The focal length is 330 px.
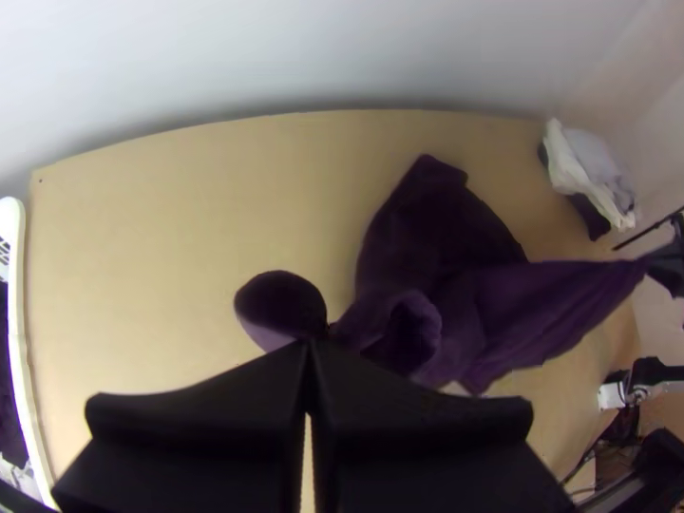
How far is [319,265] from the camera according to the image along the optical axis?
41.1 centimetres

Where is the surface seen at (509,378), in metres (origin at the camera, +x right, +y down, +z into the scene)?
(0.260, 0.182, 0.428)

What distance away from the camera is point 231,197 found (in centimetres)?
41.3

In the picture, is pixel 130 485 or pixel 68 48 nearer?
pixel 130 485

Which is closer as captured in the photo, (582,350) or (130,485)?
(130,485)

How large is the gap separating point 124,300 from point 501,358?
483 millimetres

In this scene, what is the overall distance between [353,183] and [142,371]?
37.9 centimetres

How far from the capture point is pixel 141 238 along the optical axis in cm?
35.7

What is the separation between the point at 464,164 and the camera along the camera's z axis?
564 millimetres

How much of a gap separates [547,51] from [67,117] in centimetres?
111.4

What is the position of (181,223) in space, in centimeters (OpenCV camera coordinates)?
(-20.2, -4.3, 38.0)

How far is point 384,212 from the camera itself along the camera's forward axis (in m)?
0.461

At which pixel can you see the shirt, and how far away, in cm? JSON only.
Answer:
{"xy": [481, 285], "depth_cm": 39.9}

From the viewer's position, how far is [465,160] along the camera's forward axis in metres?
0.571

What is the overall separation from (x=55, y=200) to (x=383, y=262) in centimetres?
47.6

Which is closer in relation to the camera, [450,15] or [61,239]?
[61,239]

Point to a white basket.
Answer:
(17, 313)

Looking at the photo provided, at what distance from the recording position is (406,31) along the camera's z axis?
506 millimetres

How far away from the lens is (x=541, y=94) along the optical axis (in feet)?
2.626
